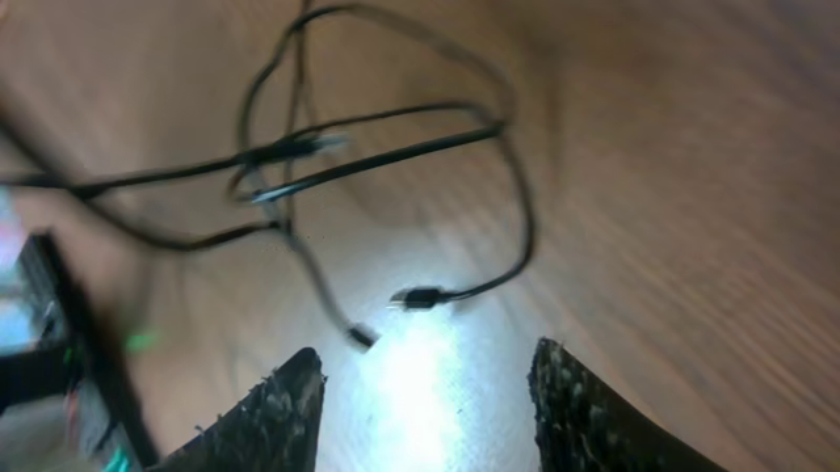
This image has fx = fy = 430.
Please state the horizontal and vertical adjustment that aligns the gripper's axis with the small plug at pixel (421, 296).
right by 3 mm; down by 98 mm
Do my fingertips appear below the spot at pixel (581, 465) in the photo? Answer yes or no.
no
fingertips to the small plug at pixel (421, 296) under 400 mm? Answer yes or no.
yes
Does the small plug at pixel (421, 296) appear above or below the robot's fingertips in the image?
above
